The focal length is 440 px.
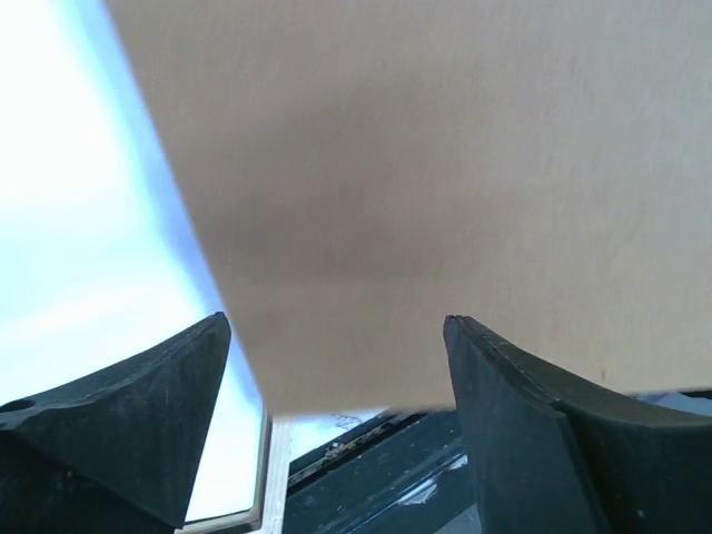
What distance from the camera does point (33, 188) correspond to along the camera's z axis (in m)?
0.211

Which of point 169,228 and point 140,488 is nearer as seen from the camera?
point 140,488

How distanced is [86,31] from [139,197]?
0.266 feet

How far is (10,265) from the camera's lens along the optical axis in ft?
0.700

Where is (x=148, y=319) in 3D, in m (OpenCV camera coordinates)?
(-0.121, 0.027, 0.249)

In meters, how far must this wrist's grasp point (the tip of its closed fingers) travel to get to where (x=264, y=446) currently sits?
0.186

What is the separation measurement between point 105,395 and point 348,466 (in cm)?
29.6

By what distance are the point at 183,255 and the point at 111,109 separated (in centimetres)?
8.3

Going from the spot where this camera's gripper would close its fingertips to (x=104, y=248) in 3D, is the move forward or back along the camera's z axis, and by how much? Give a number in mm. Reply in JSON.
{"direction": "forward", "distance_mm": 82}

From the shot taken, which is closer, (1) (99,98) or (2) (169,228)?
(1) (99,98)

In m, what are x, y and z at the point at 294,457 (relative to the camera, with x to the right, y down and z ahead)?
(-0.047, 0.135, 0.316)

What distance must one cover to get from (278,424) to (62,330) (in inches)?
5.44

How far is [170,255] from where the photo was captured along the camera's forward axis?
0.811ft

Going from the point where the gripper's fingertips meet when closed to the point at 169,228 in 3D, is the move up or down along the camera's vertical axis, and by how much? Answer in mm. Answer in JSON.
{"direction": "up", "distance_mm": 43}

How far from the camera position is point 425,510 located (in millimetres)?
386

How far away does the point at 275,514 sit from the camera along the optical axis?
0.293 metres

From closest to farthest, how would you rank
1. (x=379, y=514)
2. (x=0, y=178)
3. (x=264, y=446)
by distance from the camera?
(x=0, y=178) < (x=264, y=446) < (x=379, y=514)

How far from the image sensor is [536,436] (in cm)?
8.0

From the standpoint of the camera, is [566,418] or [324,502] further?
[324,502]

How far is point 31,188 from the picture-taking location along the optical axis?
8.31 inches

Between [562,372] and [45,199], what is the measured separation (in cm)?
24.1

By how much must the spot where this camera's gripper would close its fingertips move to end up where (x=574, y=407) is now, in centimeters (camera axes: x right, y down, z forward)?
(4.2, 0.4, -7.7)

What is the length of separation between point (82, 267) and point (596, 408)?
24.4 centimetres

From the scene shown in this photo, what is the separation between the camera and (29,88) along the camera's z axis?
20.3 cm

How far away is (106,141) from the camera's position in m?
0.221

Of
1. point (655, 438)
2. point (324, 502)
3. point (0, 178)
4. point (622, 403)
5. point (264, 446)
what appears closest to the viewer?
point (655, 438)

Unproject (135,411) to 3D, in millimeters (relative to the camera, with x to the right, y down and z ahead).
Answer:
(-44, 27, 85)
